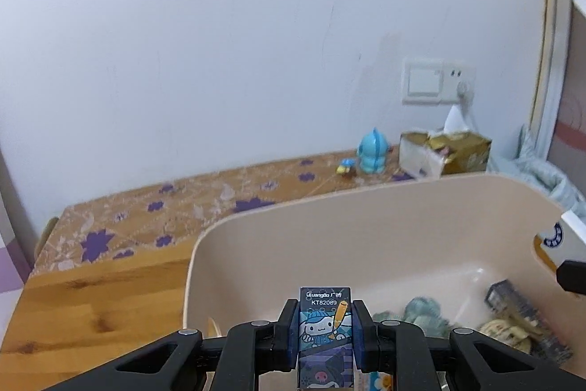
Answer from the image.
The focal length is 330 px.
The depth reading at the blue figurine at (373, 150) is 20.4 inches.
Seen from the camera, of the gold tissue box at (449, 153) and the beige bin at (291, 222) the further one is the gold tissue box.
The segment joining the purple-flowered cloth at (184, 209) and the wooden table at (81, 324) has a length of 9.3 inches.
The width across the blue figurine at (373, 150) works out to 1.9 inches.
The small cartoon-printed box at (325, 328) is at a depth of 5.1 inches.
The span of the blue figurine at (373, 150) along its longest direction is 3.0 inches.
